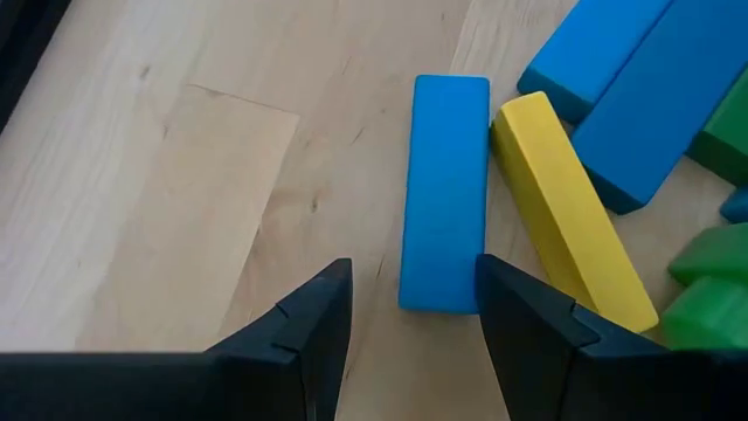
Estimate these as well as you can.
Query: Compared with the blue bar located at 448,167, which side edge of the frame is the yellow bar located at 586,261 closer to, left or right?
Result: right
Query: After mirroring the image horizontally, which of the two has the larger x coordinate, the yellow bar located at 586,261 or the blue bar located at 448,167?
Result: the blue bar
